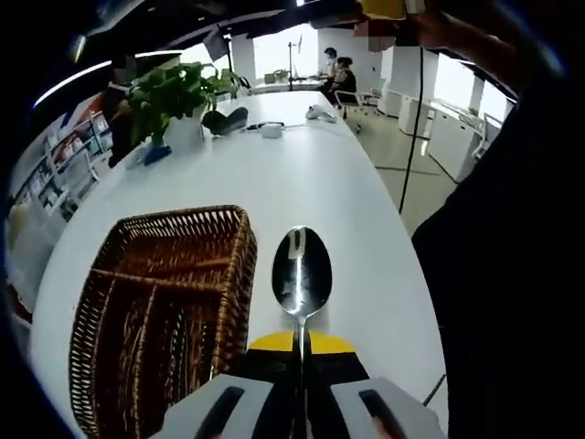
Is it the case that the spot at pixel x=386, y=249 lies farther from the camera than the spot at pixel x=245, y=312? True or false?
true
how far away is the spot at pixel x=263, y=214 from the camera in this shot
10.6 inches
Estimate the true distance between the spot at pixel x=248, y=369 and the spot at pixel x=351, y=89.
119.2 inches
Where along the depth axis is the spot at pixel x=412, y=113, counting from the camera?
87.7 inches
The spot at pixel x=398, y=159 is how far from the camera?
74.9 inches
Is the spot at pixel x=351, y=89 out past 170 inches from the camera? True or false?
false
